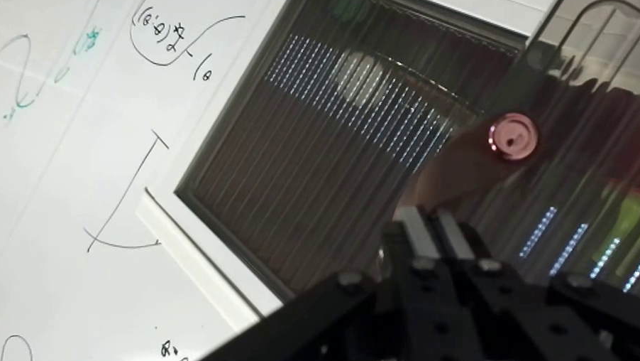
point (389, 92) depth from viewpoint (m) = 0.317
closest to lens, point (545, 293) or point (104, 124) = point (545, 293)
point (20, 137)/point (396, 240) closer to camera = point (396, 240)
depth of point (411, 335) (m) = 0.096
